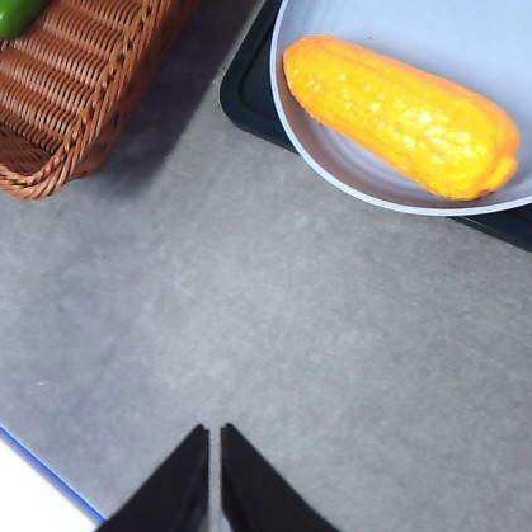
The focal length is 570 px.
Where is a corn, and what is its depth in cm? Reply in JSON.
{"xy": [439, 132], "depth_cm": 26.1}
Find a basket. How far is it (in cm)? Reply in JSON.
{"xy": [33, 107], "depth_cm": 42.8}
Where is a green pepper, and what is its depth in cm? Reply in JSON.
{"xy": [5, 19], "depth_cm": 41.9}
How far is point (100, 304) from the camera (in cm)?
38.2
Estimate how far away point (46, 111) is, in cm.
42.2
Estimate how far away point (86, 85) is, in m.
0.410
